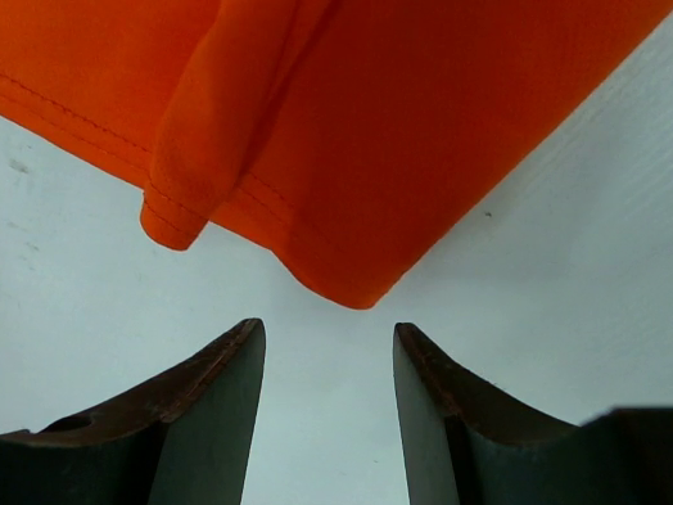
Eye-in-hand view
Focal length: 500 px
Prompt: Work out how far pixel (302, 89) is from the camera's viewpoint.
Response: 13.0 cm

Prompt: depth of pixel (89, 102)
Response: 14.6 cm

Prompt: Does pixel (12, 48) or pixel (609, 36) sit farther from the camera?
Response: pixel (12, 48)

